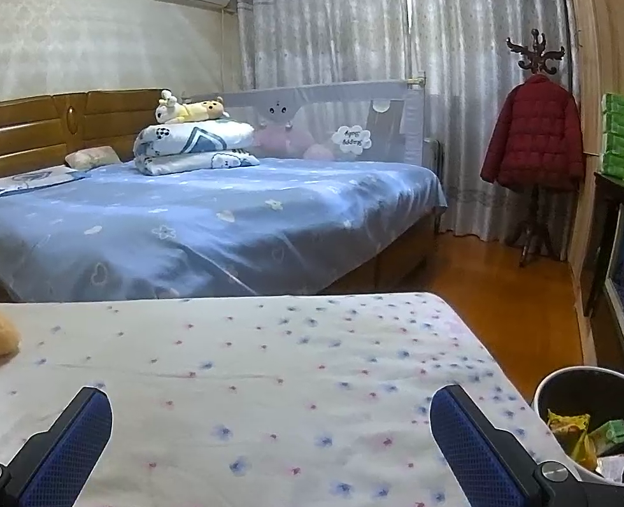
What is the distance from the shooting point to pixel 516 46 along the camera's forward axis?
197.6 centimetres

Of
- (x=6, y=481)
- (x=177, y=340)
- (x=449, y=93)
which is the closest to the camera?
(x=6, y=481)

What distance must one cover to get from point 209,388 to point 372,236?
96.5 cm

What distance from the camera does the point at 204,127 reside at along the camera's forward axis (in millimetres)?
1858

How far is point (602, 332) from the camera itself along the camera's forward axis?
983 millimetres

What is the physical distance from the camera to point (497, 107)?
228.1cm

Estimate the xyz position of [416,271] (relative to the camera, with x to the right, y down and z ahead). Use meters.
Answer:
(0.529, 0.087, 1.958)

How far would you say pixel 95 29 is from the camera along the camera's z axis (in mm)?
2123

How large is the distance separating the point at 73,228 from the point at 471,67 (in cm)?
252.6

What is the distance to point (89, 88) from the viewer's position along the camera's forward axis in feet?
7.224

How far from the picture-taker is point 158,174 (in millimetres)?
1766

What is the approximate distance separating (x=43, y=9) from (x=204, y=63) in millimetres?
1487

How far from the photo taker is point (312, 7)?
2719 millimetres

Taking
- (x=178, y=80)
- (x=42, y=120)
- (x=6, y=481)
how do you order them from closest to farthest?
(x=6, y=481) → (x=42, y=120) → (x=178, y=80)

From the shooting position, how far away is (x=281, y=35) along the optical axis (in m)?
2.917

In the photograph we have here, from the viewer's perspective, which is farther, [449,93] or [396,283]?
[449,93]

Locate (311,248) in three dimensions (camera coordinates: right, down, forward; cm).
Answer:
(-0.2, -1.1, 94.2)

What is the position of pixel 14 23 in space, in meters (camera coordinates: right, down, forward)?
(-1.755, -1.478, 1.610)

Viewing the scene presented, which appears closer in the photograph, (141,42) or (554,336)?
(554,336)

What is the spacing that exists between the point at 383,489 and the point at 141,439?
0.643 ft

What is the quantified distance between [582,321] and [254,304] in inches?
57.81

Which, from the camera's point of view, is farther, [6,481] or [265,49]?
[265,49]

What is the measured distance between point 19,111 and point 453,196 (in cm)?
283.3
